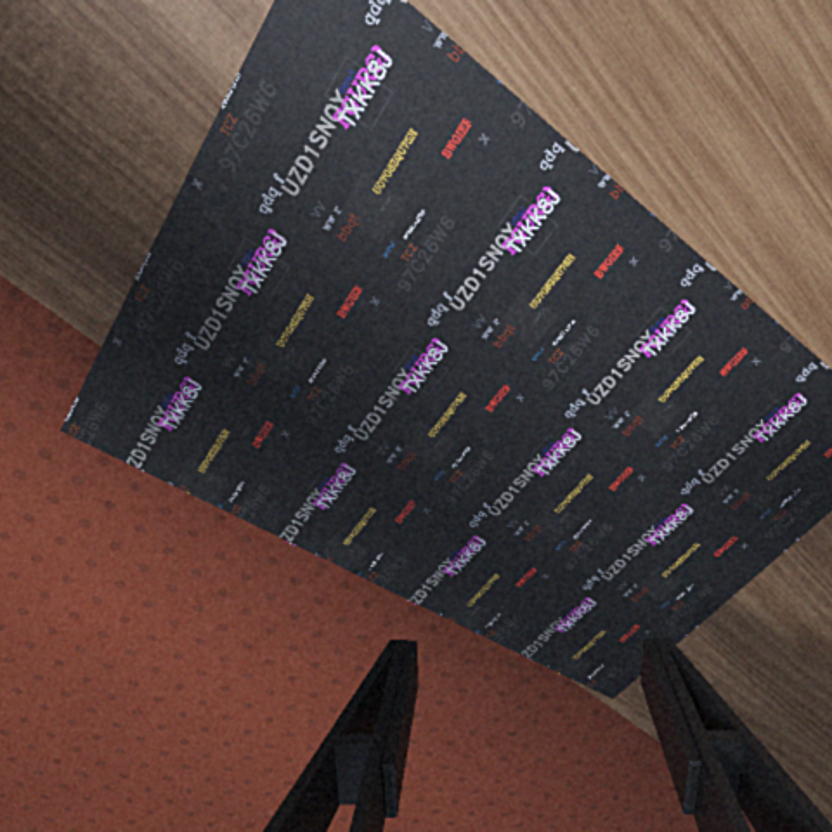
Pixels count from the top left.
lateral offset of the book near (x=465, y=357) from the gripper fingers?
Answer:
Estimate: 17 mm to the left.
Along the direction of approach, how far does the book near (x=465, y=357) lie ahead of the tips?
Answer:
65 mm in the pointing direction.
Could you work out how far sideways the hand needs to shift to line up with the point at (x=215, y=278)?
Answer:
About 86 mm to the left, I think.
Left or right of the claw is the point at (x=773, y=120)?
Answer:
From what I can see, right.
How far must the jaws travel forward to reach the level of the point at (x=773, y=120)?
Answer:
Around 66 mm forward.
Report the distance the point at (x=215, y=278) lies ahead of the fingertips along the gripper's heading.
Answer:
About 57 mm.
